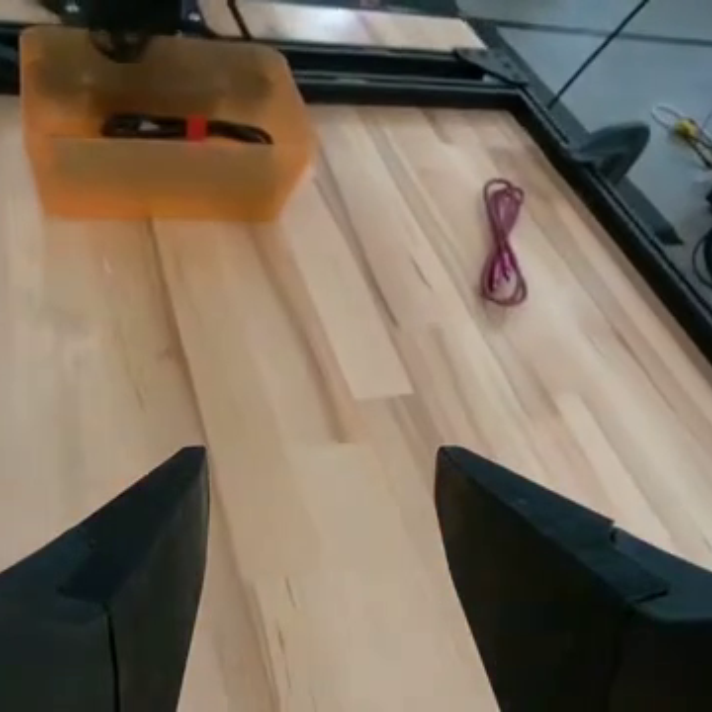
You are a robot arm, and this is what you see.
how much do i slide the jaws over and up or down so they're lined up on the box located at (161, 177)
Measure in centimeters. left: 7.9 centimetres, up: 2.3 centimetres
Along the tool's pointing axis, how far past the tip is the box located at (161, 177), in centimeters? 32.4 centimetres
